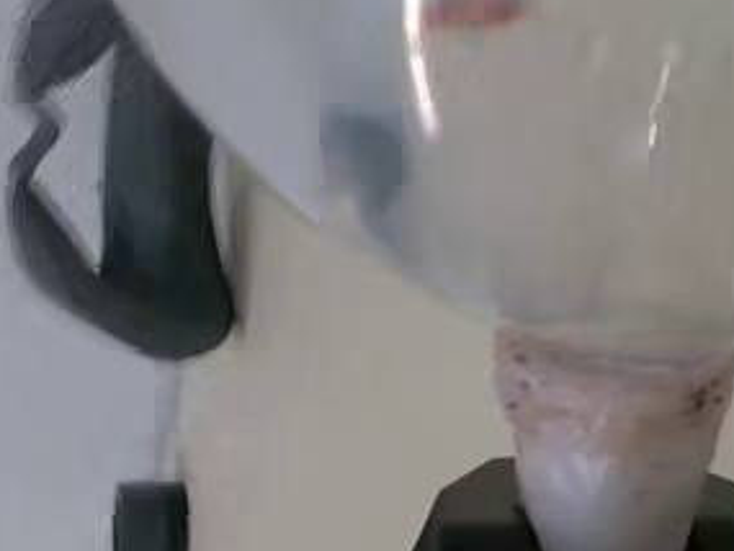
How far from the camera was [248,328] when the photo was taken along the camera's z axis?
422 millimetres

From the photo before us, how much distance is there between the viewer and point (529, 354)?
64mm

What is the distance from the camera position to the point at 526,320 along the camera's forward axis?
0.212 ft

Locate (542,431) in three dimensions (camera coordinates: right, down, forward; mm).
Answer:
(12, 10, 66)

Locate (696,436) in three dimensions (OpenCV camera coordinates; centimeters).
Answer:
(2.2, 1.1, 6.4)

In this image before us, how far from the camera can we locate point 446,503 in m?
0.076

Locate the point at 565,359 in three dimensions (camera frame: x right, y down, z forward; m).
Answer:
(0.013, 0.005, 0.063)

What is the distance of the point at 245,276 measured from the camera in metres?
0.426

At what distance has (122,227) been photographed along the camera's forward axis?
1.389 feet

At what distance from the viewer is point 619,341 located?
0.063 metres

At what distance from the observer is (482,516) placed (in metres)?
0.073

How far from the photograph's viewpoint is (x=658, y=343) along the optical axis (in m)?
0.063
